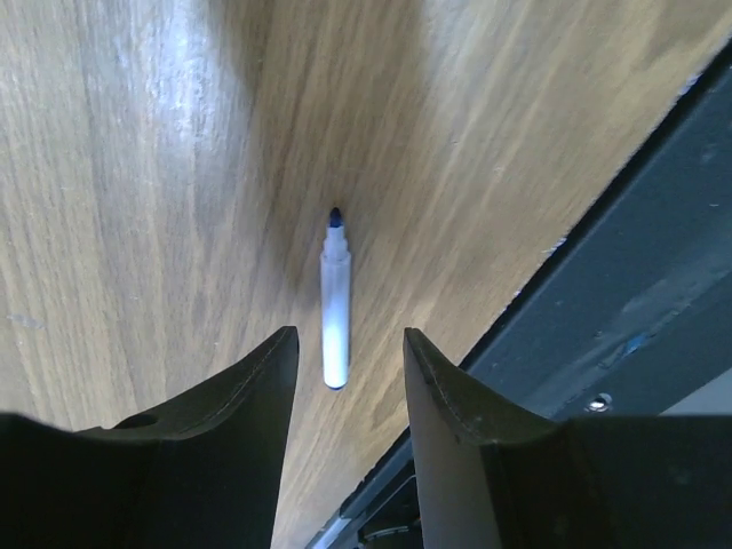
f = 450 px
Along where the gripper points, the separation between its tips and the white marker @ (336,256) is 0.010m.
The horizontal offset in the image from the tool tip to the white marker @ (336,256) is 0.003m left.
